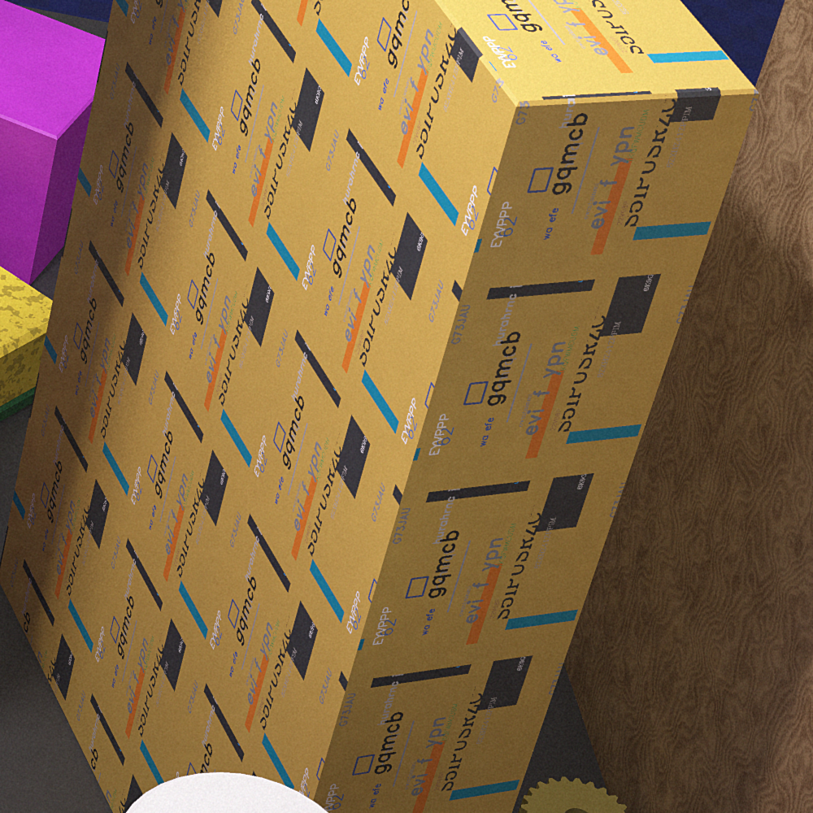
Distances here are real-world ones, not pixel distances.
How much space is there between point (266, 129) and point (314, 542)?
0.326 ft

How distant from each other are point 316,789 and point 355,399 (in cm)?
10.2

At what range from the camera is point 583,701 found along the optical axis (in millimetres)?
989

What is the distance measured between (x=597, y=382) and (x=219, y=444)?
0.409 ft

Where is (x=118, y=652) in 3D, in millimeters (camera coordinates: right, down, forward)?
(-79, 67, 897)

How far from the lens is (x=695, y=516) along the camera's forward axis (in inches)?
35.89

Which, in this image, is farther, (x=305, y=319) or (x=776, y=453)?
(x=776, y=453)

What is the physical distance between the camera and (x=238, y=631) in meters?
0.823

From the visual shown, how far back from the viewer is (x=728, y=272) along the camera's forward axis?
89.9 cm

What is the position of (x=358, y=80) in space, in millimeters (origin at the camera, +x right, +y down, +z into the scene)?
(-11, -73, 737)

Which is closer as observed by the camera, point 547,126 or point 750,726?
point 547,126

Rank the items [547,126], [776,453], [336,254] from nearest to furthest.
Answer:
[547,126]
[336,254]
[776,453]

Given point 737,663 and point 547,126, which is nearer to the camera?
point 547,126

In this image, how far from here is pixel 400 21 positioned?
0.716 m

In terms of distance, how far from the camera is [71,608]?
0.926 metres

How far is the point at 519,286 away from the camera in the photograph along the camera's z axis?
2.325 feet

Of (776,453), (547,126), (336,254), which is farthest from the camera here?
(776,453)

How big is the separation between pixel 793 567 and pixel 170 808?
0.674 feet

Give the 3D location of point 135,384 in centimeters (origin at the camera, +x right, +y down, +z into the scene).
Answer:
(-7.2, -0.6, 86.9)

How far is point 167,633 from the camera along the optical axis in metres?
0.865

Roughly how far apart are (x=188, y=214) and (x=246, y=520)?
8.0 cm

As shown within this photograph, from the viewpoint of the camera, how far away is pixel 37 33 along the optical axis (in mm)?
1109

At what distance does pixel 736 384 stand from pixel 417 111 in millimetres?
204
